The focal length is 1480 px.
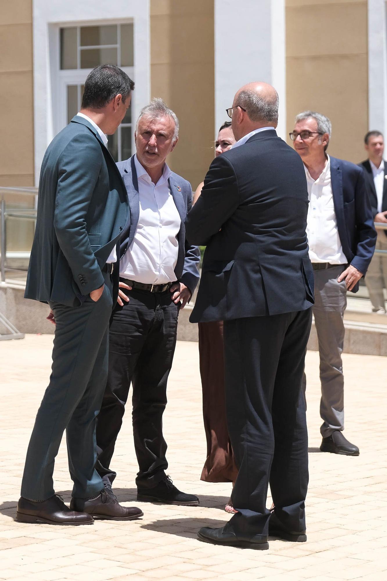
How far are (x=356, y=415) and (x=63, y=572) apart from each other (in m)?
6.43

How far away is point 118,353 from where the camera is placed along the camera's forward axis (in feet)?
25.0

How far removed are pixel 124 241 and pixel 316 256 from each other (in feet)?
8.73

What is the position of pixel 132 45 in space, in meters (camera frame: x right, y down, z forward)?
(-0.99, -3.98, 23.97)

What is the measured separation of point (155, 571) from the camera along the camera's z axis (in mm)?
5910

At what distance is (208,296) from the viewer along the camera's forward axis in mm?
6629

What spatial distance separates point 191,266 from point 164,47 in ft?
51.4

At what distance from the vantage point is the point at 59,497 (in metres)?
7.06

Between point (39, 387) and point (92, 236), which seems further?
point (39, 387)

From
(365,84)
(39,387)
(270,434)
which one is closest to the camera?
(270,434)

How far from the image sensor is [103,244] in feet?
22.4

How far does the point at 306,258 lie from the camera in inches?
265

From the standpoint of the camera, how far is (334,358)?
10.2 metres

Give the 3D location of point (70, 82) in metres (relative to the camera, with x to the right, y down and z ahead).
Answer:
(-2.04, -3.45, 24.54)

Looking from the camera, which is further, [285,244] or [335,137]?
[335,137]

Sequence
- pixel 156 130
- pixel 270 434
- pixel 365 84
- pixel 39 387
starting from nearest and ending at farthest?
pixel 270 434
pixel 156 130
pixel 39 387
pixel 365 84

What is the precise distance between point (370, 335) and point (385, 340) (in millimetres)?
197

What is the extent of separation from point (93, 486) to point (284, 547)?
3.49 feet

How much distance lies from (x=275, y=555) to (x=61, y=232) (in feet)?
5.56

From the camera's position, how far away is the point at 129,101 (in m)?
7.04

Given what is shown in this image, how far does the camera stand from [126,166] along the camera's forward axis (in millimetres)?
7943

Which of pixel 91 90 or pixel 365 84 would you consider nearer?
pixel 91 90

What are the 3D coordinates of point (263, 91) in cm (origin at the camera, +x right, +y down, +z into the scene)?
(31, -89, 664)
